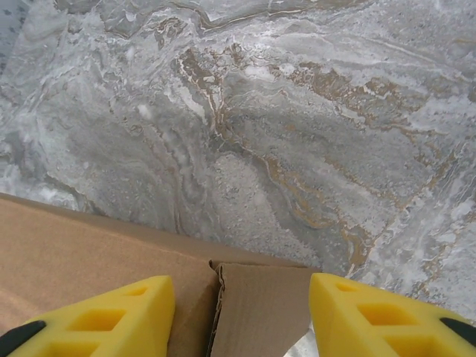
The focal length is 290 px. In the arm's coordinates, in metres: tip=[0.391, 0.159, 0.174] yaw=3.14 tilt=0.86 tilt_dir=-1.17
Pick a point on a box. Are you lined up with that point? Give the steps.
Box: pixel (242, 308)
Where the gripper would land if it went straight down: (299, 282)
Offset right in the image ≈ -0.010 m
Offset up in the image ≈ -0.008 m
Image right, in the arm's axes = (cos(yaw), sin(yaw)) = (cos(3.14), sin(3.14)) = (-1.000, 0.002)
Image up, in the arm's axes = (-sin(yaw), cos(yaw)) = (-0.002, -1.000)
Move = offset right × image right + offset up × image up = -0.010 × (-1.000, 0.002) + (-0.008) × (-0.002, -1.000) = (0.010, 0.008) m
Target = tip + move = (0.391, 0.159) + (0.010, 0.008) = (0.401, 0.167) m
Distance to move = √(0.010² + 0.008²) = 0.013 m
Lined up (within 0.02 m)? 0.013 < 0.02, so yes
